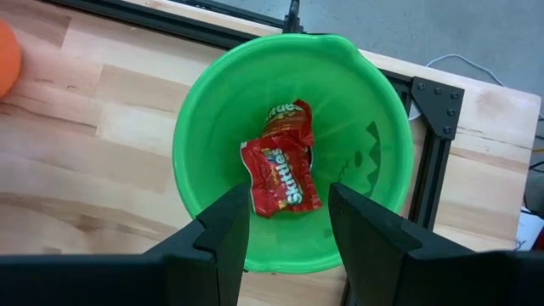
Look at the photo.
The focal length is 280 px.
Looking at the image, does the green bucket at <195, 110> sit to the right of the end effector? No.
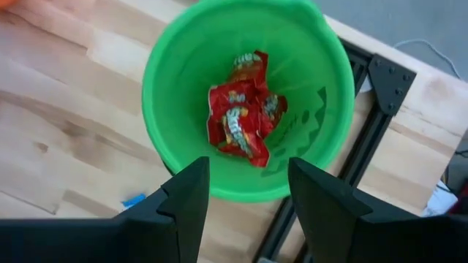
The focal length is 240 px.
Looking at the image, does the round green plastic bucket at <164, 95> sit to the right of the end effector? No.
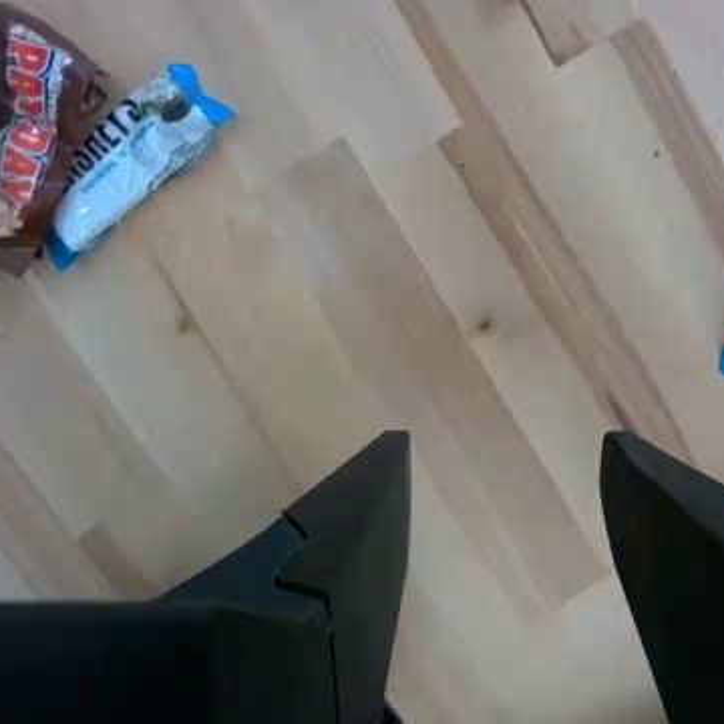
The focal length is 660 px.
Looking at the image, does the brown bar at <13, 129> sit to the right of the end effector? No.
